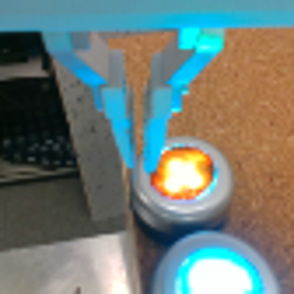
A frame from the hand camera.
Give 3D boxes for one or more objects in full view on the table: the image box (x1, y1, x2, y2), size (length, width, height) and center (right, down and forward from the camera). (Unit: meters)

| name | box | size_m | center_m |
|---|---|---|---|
| round silver push light | [130, 136, 234, 234] | [0.065, 0.059, 0.042] | [0.025, 0.031, 0.247] |

